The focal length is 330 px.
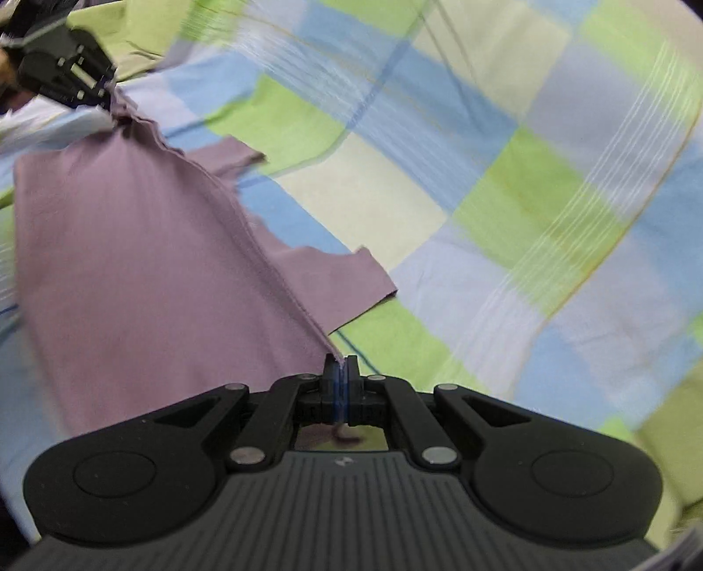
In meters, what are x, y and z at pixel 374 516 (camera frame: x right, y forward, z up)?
(0.004, 0.043, -0.036)

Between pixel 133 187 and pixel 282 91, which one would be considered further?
pixel 282 91

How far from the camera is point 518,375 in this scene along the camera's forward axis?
259 millimetres

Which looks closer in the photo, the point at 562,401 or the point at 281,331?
the point at 281,331

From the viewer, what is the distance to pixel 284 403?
0.266 feet

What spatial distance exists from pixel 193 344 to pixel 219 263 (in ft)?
0.226

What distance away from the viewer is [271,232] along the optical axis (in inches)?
10.64

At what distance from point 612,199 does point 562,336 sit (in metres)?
0.153

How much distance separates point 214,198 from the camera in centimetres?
23.5

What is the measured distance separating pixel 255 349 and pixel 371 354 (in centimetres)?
8.4

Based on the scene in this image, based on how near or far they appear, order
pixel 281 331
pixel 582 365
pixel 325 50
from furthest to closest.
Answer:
pixel 325 50 > pixel 582 365 > pixel 281 331

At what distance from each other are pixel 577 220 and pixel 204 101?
48.6 cm

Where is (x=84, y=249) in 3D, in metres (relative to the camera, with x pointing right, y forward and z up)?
(-0.205, 0.191, 0.029)

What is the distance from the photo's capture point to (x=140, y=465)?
0.047 metres

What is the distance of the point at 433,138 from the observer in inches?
12.91

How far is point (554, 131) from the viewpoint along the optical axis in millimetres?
254

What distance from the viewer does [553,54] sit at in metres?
0.217
